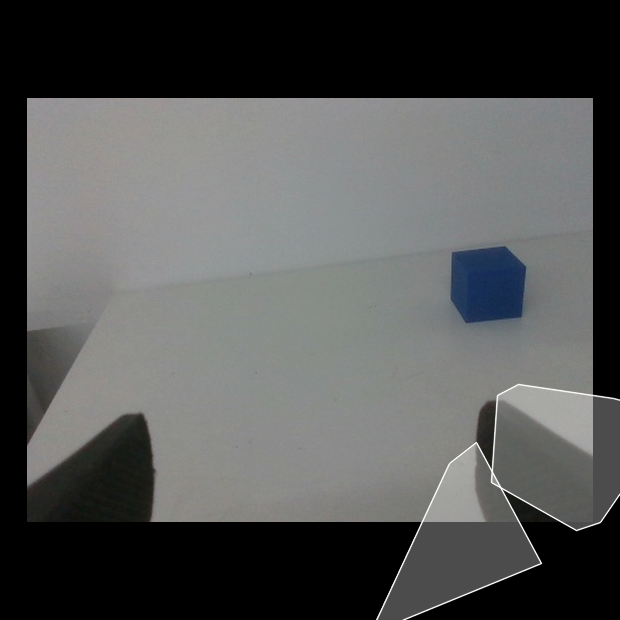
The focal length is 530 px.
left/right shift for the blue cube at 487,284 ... Right by 16.2 cm.
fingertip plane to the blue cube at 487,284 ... 34.9 cm.
